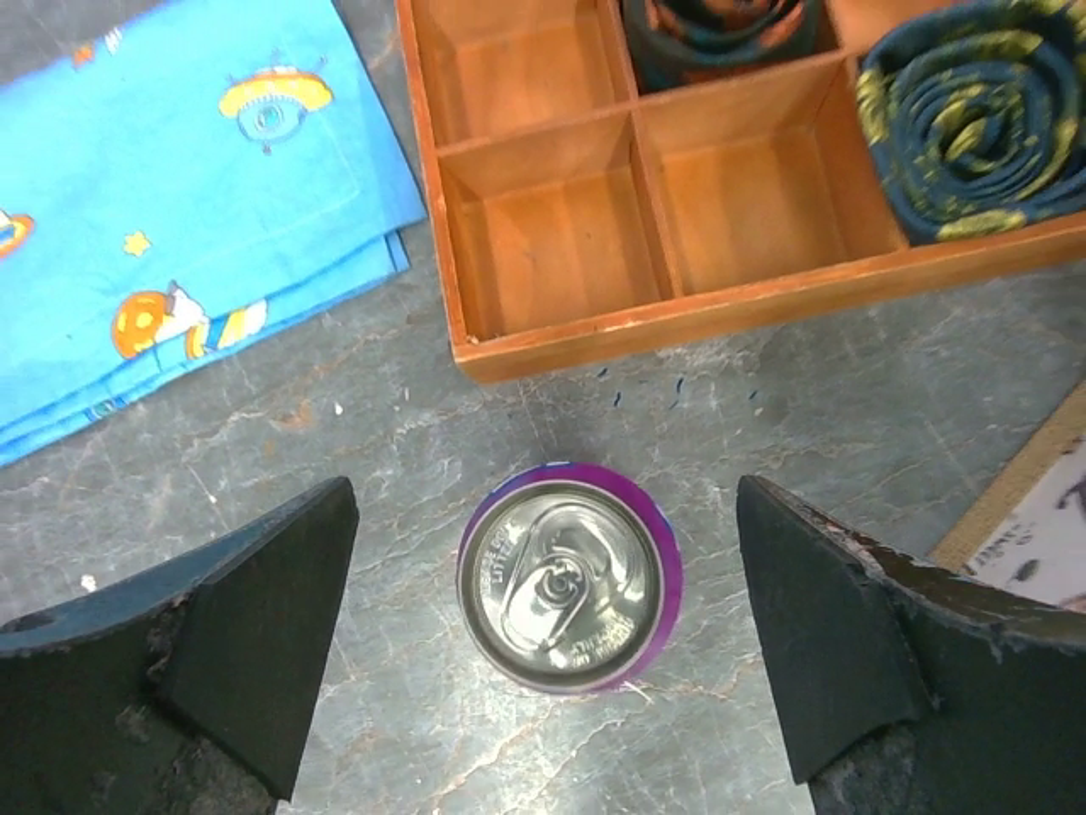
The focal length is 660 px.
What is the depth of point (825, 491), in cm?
27.8
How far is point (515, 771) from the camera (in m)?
0.27
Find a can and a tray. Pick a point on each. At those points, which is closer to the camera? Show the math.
Can: pixel (567, 561), depth ≈ 17.4 cm
Tray: pixel (613, 221), depth ≈ 30.1 cm
Comparison: 17.4 < 30.1
Closer to the camera: can
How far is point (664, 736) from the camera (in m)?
0.27
